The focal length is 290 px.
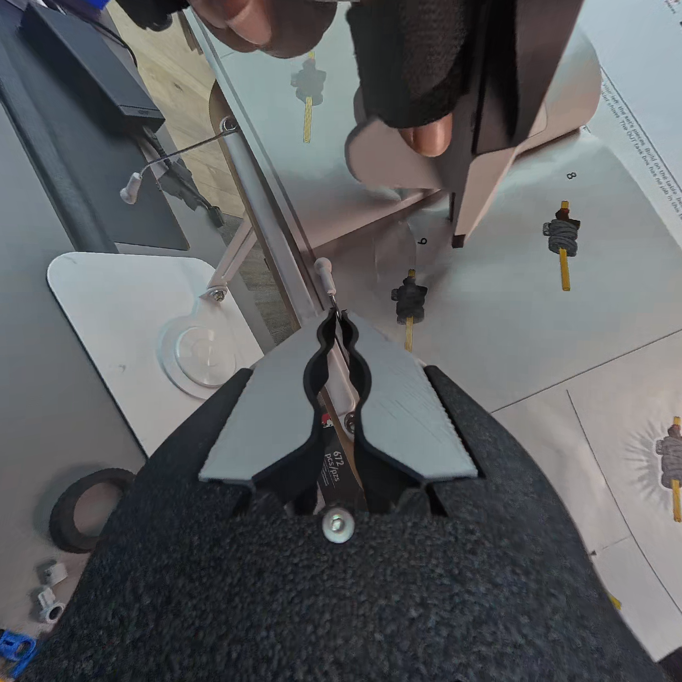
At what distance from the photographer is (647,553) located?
14.4 cm

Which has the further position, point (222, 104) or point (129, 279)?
point (129, 279)

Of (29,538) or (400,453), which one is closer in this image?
(400,453)

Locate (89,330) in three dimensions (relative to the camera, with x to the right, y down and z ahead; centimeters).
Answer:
(-18.4, -0.8, 21.0)

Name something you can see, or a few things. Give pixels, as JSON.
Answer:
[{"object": "thin wire hook", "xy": [333, 299]}]

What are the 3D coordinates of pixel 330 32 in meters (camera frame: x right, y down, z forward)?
(-0.006, -0.178, 0.165)

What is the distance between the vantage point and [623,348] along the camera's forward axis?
157 mm

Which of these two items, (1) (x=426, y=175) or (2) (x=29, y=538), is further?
(2) (x=29, y=538)

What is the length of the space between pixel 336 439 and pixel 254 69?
13.07 inches

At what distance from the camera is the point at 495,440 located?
0.072 meters

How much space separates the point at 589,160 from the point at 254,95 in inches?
7.93

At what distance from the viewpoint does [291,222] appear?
0.527 ft

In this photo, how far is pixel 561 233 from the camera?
0.548 feet

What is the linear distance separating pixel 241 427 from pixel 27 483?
17.7cm

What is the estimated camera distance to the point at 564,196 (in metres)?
0.168

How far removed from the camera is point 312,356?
100 millimetres

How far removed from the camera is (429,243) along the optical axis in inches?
6.57

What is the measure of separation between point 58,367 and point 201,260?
186 mm
